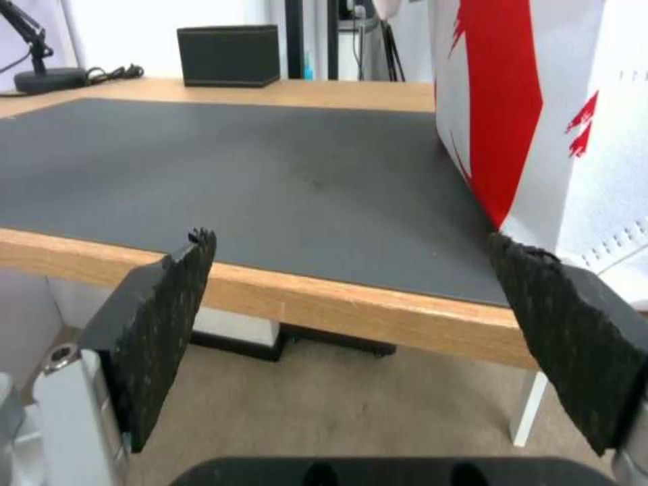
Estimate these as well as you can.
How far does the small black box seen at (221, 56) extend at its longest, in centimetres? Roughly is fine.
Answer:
22 cm
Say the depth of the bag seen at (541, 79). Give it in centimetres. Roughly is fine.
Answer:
18 cm
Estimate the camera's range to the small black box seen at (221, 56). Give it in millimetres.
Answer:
738 mm
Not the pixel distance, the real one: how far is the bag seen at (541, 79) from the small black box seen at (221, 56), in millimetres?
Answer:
708 mm
